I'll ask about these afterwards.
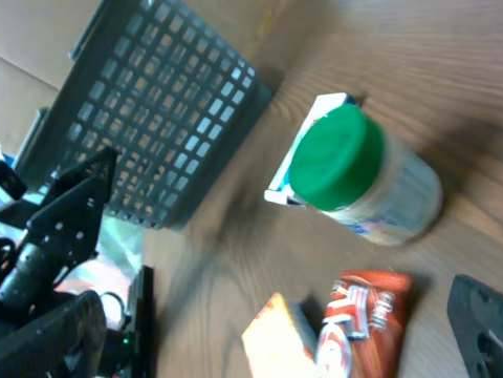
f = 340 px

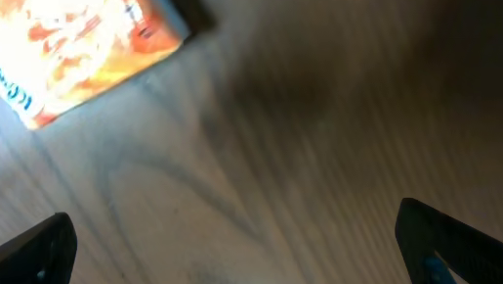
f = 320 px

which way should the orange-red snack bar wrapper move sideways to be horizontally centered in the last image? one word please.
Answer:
right
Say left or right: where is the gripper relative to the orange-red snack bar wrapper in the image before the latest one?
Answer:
left
